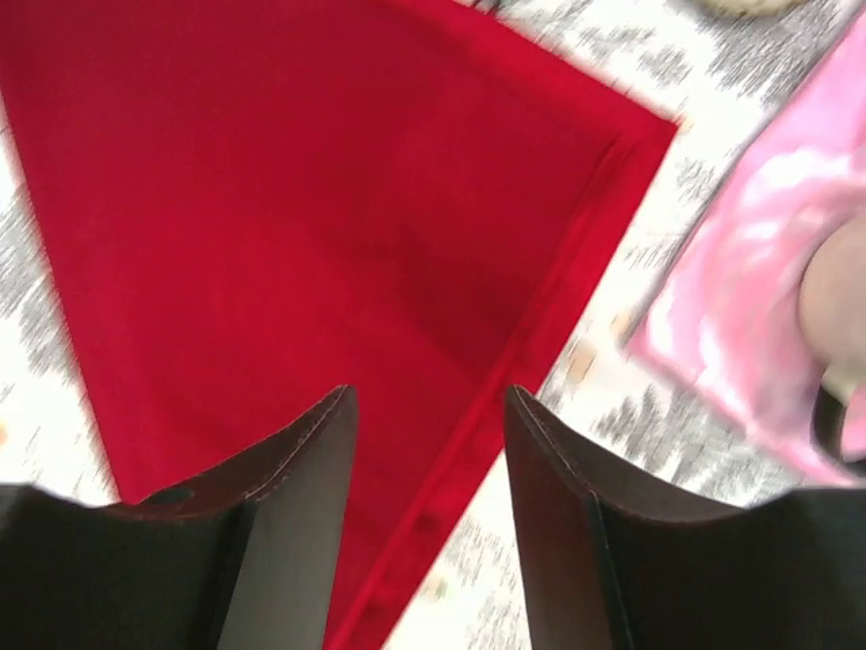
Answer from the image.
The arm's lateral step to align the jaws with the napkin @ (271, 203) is 83 mm to the left.
